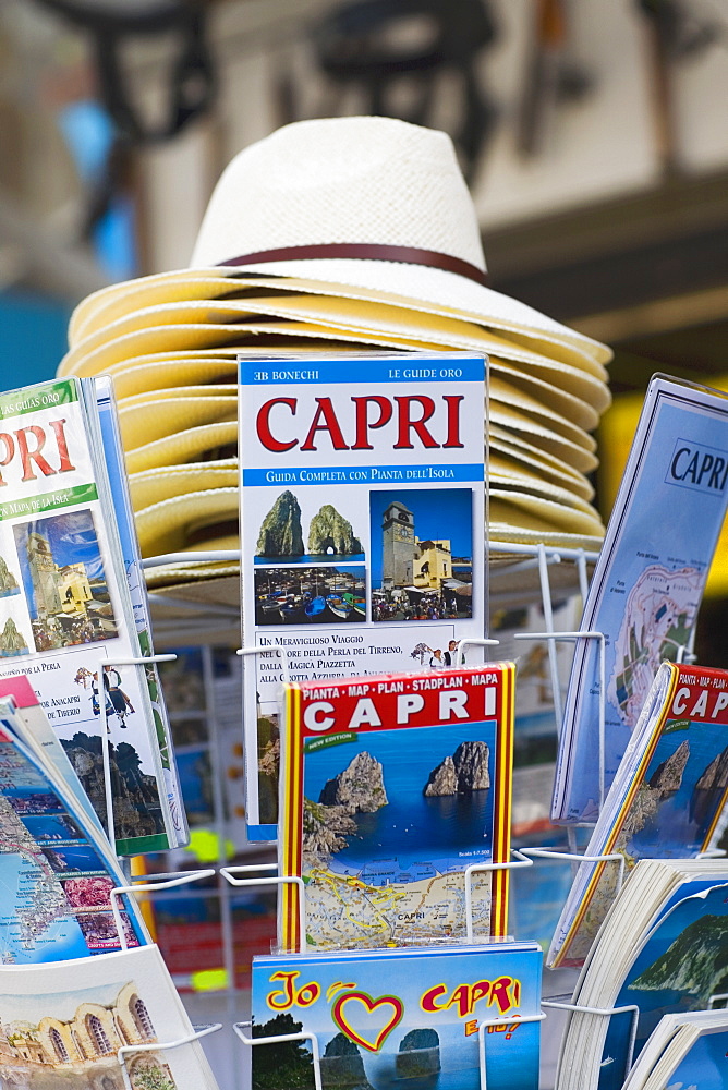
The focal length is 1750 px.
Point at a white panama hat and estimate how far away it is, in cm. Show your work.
Location: (350, 230)
Edge pixels: (80, 304), (607, 348)
Apparent size = sqrt((607 - 80)^2 + (348 - 304)^2) = 529 px
Actual size: about 34.3 cm
Distance = focal length * actual size / apparent size = 1750 * 34.3 / 529 = 113.5 cm
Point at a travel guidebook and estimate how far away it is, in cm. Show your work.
Location: (356, 527)
Edge pixels: (271, 837), (399, 356)
Apparent size = sqrt((399 - 271)^2 + (837 - 356)^2) = 498 px
Actual size: about 24.3 cm
Distance = focal length * actual size / apparent size = 1750 * 24.3 / 498 = 85.4 cm
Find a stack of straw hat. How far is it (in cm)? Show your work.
Location: (342, 295)
Edge pixels: (72, 317), (608, 352)
Apparent size = sqrt((608 - 72)^2 + (352 - 317)^2) = 537 px
Actual size: about 32.0 cm
Distance = focal length * actual size / apparent size = 1750 * 32.0 / 537 = 104.3 cm
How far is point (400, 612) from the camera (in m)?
0.857
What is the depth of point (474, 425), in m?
0.863
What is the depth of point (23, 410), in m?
0.863
